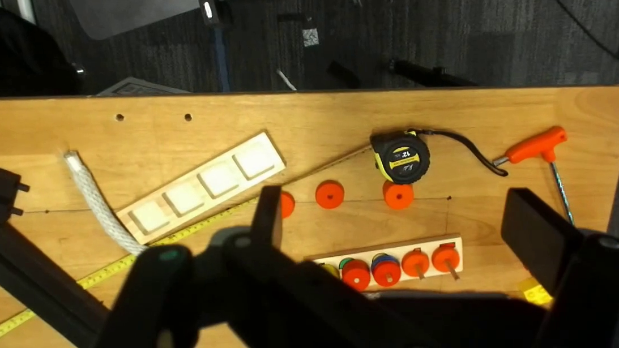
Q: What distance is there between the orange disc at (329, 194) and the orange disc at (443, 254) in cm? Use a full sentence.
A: The distance separating the orange disc at (329, 194) and the orange disc at (443, 254) is roughly 17.5 cm.
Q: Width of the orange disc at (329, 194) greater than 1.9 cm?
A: yep
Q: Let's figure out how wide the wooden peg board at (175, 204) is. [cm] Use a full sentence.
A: The wooden peg board at (175, 204) has a width of 5.5 cm.
